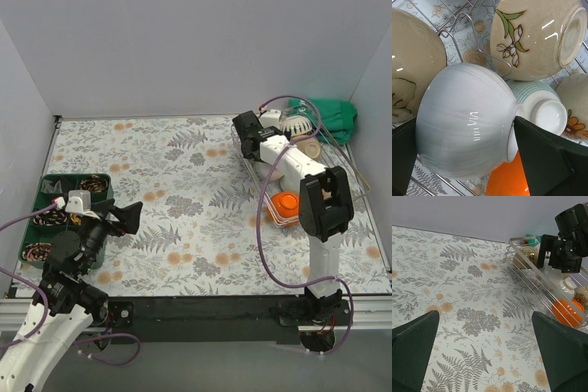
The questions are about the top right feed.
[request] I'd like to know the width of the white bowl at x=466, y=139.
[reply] 2.9 inches
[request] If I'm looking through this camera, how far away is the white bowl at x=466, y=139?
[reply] 4.3 inches
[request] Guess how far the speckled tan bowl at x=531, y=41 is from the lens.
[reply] 5.9 inches
